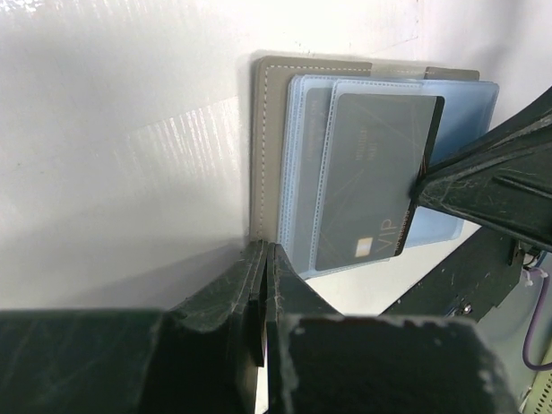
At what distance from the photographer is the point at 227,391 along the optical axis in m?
0.060

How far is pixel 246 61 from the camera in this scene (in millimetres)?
126

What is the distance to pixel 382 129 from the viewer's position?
152 millimetres

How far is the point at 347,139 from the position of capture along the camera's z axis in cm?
14.7

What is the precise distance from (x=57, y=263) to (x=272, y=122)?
0.089 meters

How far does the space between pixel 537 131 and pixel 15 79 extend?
198mm

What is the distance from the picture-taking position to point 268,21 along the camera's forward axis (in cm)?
12.6

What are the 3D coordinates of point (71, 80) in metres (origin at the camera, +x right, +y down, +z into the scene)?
(-0.058, -0.036, 0.098)

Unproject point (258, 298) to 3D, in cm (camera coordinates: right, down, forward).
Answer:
(-0.4, 2.3, 8.7)

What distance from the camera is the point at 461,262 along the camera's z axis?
0.294 m

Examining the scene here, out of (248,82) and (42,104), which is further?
(248,82)

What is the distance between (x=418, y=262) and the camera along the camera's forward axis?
251 mm

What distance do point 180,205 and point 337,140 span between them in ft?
0.226

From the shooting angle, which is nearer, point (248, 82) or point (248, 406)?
point (248, 406)

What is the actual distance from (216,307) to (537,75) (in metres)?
0.318

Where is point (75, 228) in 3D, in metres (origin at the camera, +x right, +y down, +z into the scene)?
(-0.065, 0.007, 0.111)

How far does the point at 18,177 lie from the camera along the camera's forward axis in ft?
0.323

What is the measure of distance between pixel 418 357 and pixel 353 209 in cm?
13.8

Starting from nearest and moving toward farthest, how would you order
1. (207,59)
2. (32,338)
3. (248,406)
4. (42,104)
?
(32,338) < (248,406) < (42,104) < (207,59)

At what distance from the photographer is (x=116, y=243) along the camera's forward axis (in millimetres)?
120

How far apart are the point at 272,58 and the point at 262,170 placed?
4.2 centimetres

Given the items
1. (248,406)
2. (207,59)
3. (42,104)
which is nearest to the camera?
(248,406)

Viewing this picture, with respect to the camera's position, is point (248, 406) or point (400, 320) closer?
point (400, 320)
